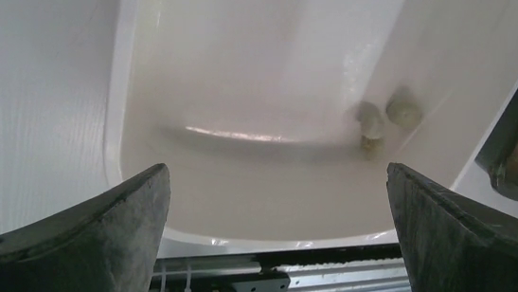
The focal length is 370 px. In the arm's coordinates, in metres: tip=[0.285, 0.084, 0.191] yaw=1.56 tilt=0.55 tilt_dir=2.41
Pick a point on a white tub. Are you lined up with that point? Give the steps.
White tub: at (275, 13)
Where the gripper would land: (197, 56)
Error right in the picture ≈ 0.067 m
Error up in the picture ≈ 0.028 m
Picture right, in the arm's axes = (cos(yaw), sin(yaw)) = (cos(1.56), sin(1.56)) = (0.011, 1.000)
Picture up, in the arm's axes = (-sin(yaw), cos(yaw)) = (-1.000, 0.011)
Move = error right × picture right + error up × picture up = 0.067 × (0.011, 1.000) + 0.028 × (-1.000, 0.011) = (-0.027, 0.067) m
Goal = tip + move = (0.285, 0.084) + (-0.027, 0.067) = (0.258, 0.151) m
Length of the move = √((-0.027)² + 0.067²) = 0.072 m
Lined up (within 0.02 m)? 0.072 ≥ 0.02, so no
